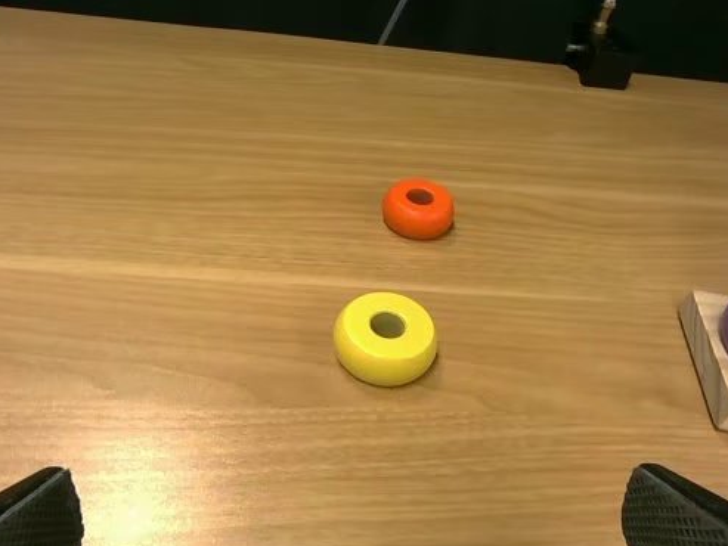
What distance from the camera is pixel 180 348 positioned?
263 mm

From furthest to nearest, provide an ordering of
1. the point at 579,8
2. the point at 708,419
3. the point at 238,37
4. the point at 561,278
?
the point at 579,8
the point at 238,37
the point at 561,278
the point at 708,419

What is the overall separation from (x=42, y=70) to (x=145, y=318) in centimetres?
29.4

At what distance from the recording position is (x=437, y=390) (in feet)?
0.87

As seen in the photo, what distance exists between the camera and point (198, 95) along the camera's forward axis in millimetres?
454

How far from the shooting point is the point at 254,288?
0.984 ft

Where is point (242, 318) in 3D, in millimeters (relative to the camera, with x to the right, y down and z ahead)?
(-60, 22, 283)

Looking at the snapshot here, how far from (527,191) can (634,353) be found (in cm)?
14.8

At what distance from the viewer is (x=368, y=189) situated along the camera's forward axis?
38.3 cm

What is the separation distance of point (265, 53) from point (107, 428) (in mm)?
400

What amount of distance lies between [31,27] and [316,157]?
313mm

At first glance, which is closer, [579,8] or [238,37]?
[238,37]

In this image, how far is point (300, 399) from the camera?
0.25 m

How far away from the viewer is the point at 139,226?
1.067ft

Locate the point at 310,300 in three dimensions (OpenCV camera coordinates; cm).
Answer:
(-2.8, 1.4, 29.8)

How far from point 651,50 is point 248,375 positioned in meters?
0.67

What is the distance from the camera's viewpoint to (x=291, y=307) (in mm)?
293

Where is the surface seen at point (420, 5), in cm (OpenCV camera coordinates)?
(6.1, -29.2, 64.6)

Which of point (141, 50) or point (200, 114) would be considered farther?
point (141, 50)

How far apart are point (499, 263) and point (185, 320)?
18.1 cm

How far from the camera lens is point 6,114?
0.40m

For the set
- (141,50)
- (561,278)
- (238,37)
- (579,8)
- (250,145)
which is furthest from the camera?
(579,8)

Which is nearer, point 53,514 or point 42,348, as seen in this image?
point 53,514
